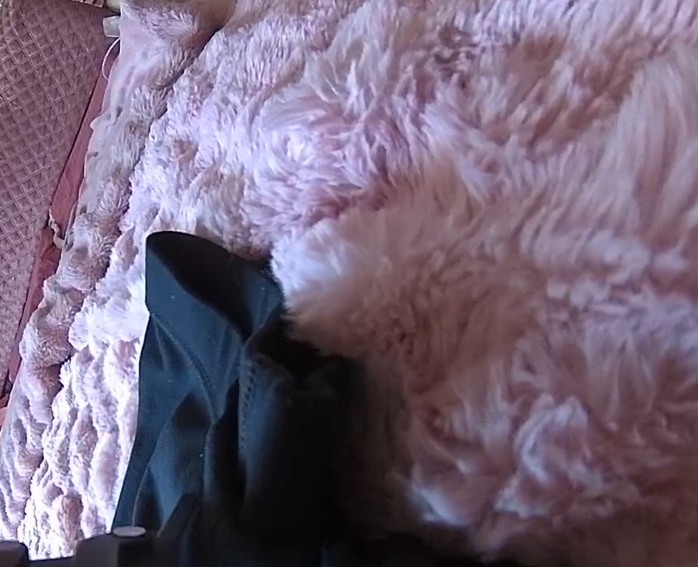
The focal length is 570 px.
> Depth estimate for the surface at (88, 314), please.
652 mm
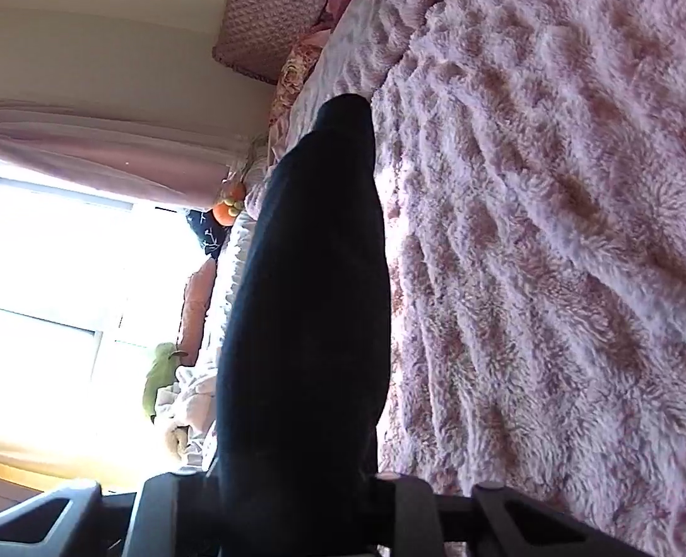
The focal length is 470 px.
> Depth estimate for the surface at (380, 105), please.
893 mm
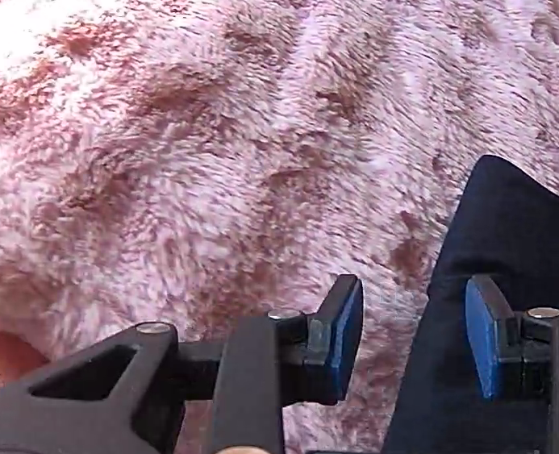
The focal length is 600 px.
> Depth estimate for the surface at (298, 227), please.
266 mm
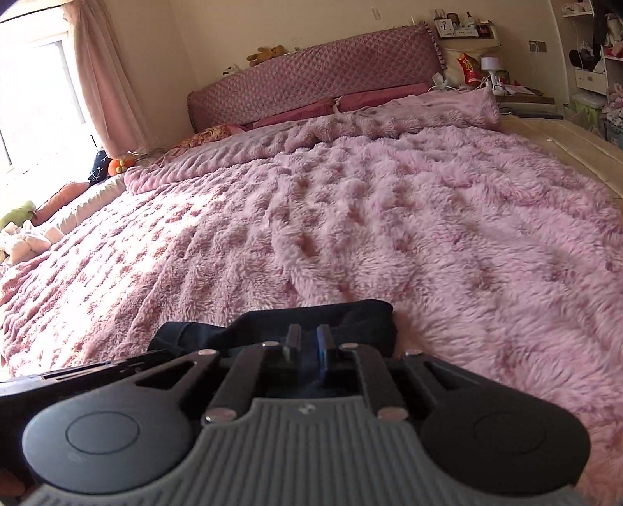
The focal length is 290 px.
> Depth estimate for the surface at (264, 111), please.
1921 mm
